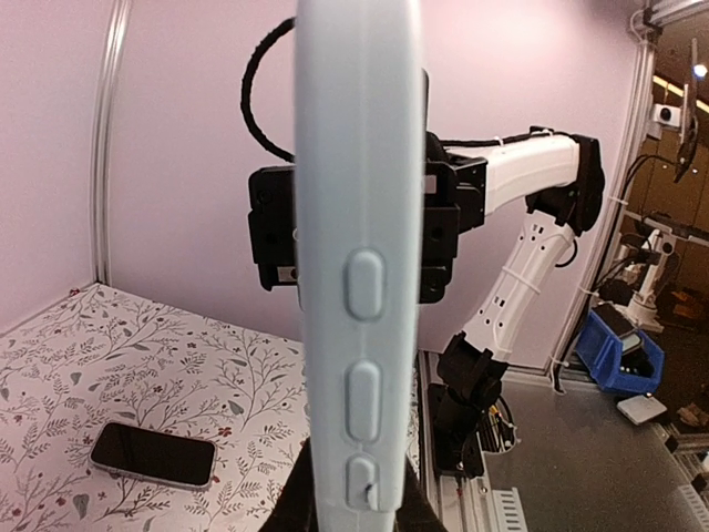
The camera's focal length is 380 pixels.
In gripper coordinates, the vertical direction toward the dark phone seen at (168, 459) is down.
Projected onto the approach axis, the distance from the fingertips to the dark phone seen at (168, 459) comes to 6.4in.
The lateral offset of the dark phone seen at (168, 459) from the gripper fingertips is 8.4in left.
